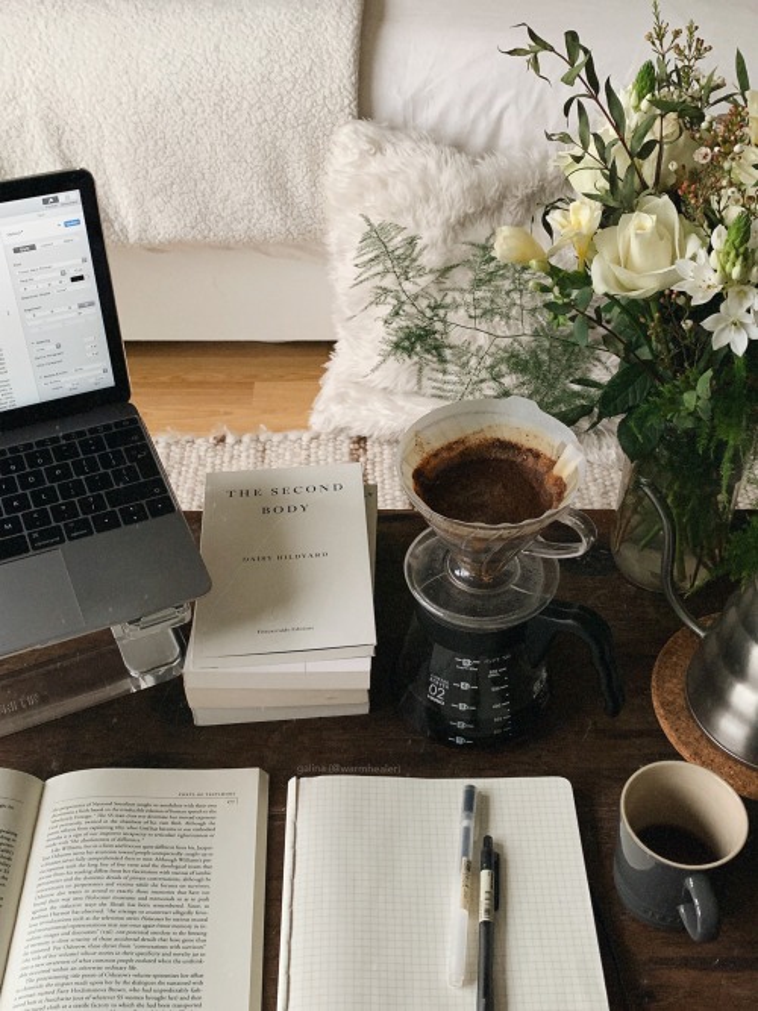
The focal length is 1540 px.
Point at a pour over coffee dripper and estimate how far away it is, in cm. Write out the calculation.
Pixel: (493, 582)
Opposite edges: (484, 743), (499, 400)
Span in pixels = √((499 − 484)² + (743 − 400)²) = 343 px
True span ≈ 22.7 cm
Distance = focal length × true span / span in pixels = 1540 × 22.7 / 343 = 101.9 cm
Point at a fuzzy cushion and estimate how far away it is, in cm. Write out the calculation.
Pixel: (441, 226)
Opposite edges: (335, 429), (447, 147)
Span in pixels = √((447 − 335)² + (429 − 147)²) = 303 px
True span ≈ 31.5 cm
Distance = focal length × true span / span in pixels = 1540 × 31.5 / 303 = 160.1 cm
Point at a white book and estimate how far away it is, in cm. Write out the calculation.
Pixel: (284, 567)
Opposite edges: (261, 663), (310, 467)
Span in pixels = √((310 − 261)² + (663 − 467)²) = 202 px
True span ≈ 14.1 cm
Distance = focal length × true span / span in pixels = 1540 × 14.1 / 202 = 107.5 cm
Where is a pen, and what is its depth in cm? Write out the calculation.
Pixel: (461, 892)
Opposite edges: (455, 985), (470, 785)
Span in pixels = √((470 − 455)² + (985 − 785)²) = 201 px
True span ≈ 12.3 cm
Distance = focal length × true span / span in pixels = 1540 × 12.3 / 201 = 94.2 cm
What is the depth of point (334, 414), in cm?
176.6
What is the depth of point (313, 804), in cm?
99.9
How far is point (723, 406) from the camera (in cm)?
96.6
